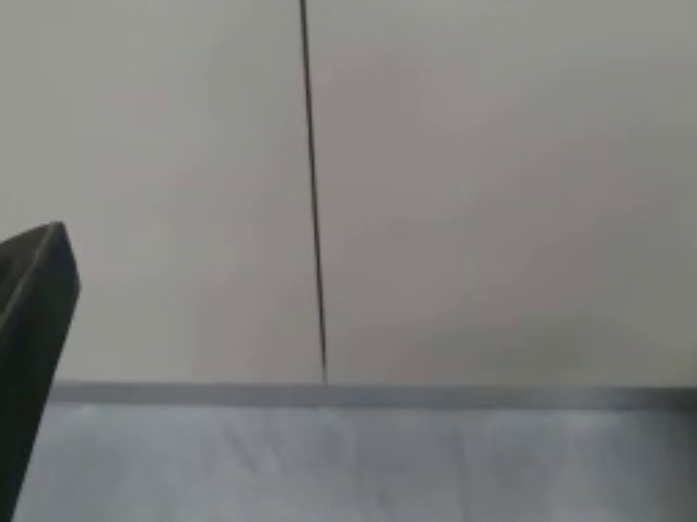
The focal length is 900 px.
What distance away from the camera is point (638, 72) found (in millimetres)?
526

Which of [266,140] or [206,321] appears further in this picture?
[206,321]

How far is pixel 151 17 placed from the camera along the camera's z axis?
0.499 meters

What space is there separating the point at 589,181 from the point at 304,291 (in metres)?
0.227

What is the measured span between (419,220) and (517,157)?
0.084 m

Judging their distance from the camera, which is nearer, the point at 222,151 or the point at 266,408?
the point at 222,151

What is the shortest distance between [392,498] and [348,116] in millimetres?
428

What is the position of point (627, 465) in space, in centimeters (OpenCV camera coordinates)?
(27.1, 20.0, 85.4)

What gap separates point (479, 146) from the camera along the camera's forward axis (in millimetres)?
570

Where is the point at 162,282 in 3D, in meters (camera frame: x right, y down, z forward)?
(-0.143, 0.017, 0.671)

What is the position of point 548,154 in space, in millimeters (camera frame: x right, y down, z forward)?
(129, -69, 576)

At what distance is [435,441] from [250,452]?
0.186 meters

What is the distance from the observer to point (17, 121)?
0.553 meters

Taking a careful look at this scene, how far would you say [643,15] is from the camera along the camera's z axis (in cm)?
49.8

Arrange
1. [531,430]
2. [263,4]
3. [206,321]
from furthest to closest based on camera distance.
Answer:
[531,430]
[206,321]
[263,4]

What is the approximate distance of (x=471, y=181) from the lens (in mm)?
595

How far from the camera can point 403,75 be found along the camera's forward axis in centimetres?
53.0

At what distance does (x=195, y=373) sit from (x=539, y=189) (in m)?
0.340

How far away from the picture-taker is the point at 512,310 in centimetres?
69.9

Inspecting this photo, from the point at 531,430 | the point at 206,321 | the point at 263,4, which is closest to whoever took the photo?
the point at 263,4

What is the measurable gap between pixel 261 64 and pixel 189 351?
0.982 feet

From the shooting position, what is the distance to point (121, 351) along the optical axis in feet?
2.413

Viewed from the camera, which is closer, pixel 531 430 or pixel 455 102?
pixel 455 102
